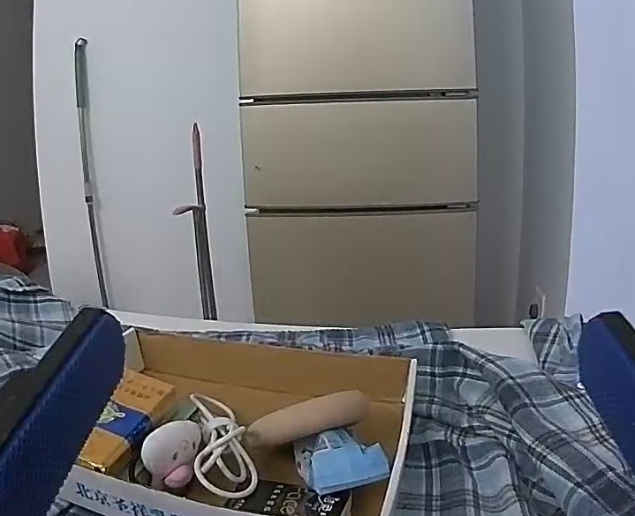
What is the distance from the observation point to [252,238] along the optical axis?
1.249m

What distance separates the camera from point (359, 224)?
3.951 feet

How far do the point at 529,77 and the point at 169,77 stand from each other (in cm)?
116.0

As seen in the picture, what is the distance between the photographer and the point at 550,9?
4.073 feet

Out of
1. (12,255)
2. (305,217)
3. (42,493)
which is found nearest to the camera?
(42,493)

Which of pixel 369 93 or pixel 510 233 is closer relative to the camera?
pixel 369 93

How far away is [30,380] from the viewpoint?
8.8cm

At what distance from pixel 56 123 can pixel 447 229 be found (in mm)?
1421

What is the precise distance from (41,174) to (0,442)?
202.6 centimetres

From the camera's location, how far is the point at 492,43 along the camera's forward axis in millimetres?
1541

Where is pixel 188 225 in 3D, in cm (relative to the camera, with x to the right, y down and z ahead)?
(-43.4, -10.2, 179.8)

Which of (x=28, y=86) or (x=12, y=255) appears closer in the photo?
(x=12, y=255)

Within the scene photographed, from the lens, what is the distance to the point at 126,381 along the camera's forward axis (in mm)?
338

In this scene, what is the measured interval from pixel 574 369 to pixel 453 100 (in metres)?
0.841

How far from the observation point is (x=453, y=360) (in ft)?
1.408

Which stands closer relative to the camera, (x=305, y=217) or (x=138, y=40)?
(x=305, y=217)

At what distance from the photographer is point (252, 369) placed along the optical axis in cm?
43.5

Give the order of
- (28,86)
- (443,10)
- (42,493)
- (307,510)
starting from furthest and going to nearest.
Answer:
(28,86) → (443,10) → (307,510) → (42,493)

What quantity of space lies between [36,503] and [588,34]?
4.438 ft

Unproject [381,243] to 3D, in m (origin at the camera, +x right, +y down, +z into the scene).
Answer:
(0.141, -0.031, 1.210)

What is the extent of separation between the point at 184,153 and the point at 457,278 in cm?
100.0

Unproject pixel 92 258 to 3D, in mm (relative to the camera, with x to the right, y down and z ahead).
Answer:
(-824, 28, 1879)

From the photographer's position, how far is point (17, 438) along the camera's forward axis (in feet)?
0.245
